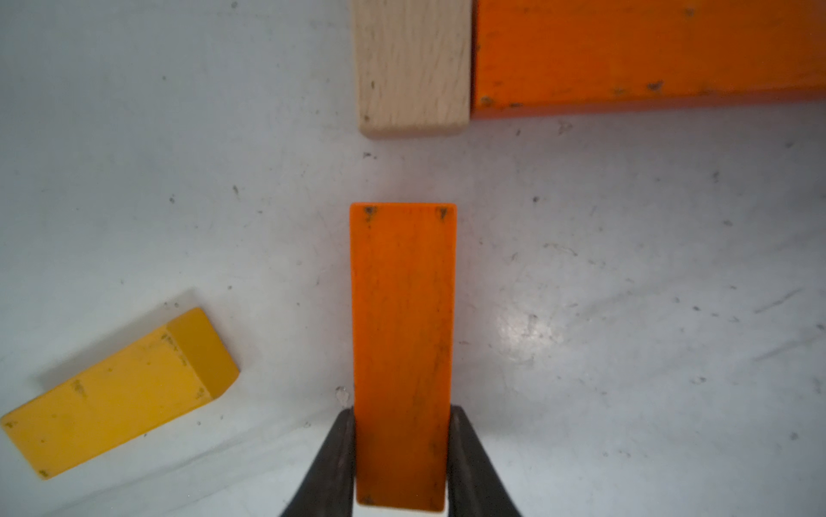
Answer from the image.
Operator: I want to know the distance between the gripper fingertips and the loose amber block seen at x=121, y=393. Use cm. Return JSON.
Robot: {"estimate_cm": 9.6}
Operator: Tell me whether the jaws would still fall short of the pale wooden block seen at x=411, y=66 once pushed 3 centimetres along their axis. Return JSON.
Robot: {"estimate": false}
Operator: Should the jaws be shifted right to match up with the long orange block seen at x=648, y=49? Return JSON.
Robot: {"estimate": true}
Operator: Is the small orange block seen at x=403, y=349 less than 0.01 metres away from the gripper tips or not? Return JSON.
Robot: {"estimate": false}
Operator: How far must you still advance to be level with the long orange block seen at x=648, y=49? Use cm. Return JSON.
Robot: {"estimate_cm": 1.6}
